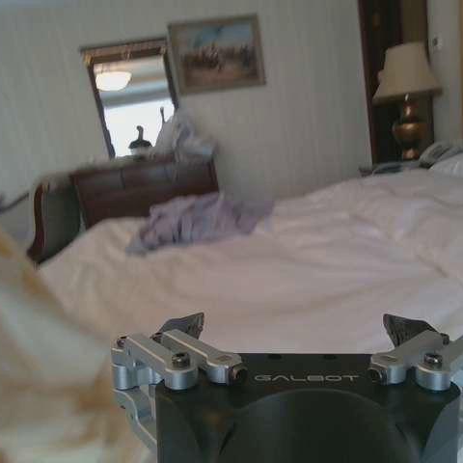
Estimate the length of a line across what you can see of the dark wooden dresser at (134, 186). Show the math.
True span ~ 112.6 cm
Endpoints: (78, 198), (214, 171)
Span in the image = sqrt((214 - 78)**2 + (198 - 171)**2) = 139 px
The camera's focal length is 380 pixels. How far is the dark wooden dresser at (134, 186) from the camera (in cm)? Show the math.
Distance = focal length * true span / span in the image = 380 * 112.6 / 139 = 307.8 cm
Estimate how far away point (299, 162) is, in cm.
373.5
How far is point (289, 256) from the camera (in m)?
0.929
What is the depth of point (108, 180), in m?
3.068
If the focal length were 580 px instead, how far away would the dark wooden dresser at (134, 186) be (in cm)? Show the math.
Distance = focal length * true span / span in the image = 580 * 112.6 / 139 = 469.8 cm
